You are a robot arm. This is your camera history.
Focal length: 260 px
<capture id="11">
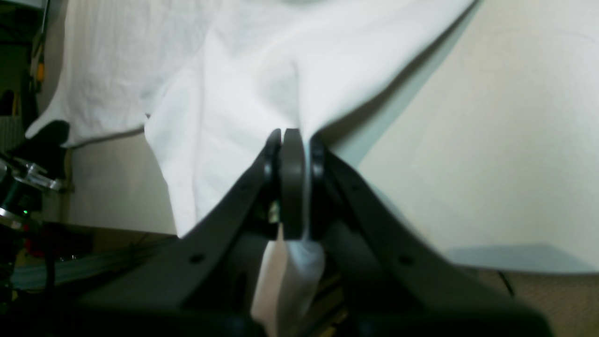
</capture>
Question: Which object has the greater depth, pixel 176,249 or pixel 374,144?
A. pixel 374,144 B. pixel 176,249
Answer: A

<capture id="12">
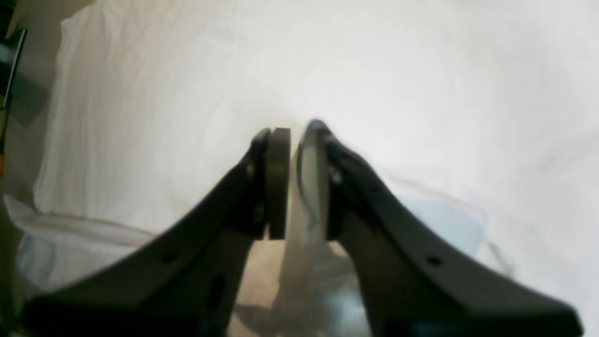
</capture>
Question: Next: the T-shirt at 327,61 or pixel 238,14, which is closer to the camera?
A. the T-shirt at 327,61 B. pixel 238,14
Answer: A

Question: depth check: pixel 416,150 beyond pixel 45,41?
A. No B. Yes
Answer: A

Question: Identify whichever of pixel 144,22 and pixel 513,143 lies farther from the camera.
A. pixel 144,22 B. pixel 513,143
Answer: A

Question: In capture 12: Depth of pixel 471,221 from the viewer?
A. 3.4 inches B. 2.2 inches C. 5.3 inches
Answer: C

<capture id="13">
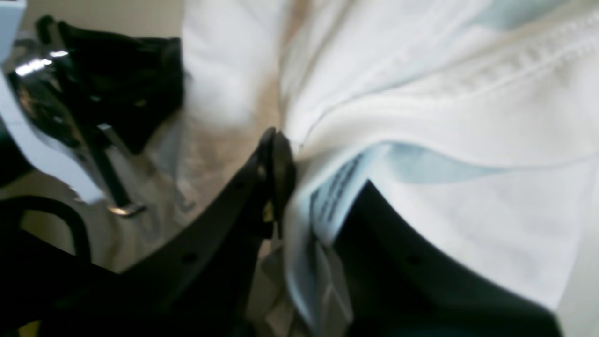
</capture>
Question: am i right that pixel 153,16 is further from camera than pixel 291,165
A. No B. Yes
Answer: B

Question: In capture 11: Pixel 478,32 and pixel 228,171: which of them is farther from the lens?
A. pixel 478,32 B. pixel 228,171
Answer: B

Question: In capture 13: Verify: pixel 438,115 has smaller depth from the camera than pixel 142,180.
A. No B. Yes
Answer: B

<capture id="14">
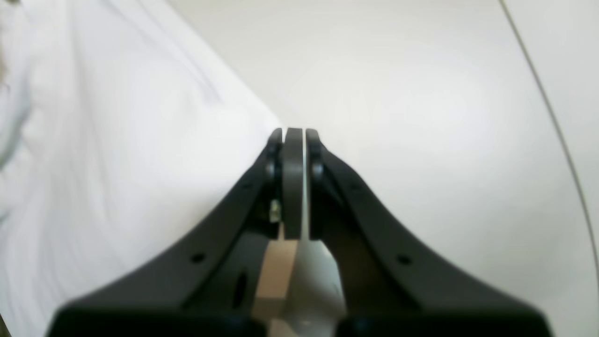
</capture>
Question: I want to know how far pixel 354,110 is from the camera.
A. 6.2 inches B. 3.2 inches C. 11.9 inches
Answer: A

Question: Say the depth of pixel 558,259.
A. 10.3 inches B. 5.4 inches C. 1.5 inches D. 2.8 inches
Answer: B

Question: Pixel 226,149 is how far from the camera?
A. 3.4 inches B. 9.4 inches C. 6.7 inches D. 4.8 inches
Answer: C

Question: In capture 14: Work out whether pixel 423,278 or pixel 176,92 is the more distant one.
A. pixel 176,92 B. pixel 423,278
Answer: A

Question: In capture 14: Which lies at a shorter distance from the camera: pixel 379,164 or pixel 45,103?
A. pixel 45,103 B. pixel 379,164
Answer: B

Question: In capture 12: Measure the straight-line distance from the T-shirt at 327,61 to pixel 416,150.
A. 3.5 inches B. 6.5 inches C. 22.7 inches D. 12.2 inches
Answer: A

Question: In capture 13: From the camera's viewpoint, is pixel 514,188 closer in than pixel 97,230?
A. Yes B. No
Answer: A

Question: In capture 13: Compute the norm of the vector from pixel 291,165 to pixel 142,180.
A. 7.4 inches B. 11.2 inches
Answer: A

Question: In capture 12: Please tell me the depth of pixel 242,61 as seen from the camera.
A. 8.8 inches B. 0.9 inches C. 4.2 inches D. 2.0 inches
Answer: A

